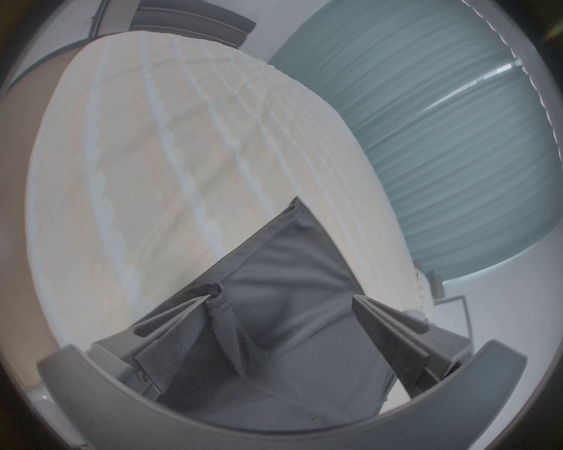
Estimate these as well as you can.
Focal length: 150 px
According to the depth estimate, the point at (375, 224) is 48.2 centimeters from the camera.
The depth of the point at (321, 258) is 20.8 centimeters.
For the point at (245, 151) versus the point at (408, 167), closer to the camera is the point at (245, 151).
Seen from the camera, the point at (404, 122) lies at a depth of 93.9 centimeters.
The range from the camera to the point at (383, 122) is 105.7 centimeters.
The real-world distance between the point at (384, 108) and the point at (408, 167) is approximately 58.6 centimeters.
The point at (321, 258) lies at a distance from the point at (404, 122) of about 158.9 centimeters.
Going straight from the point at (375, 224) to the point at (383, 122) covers 125.5 centimeters.
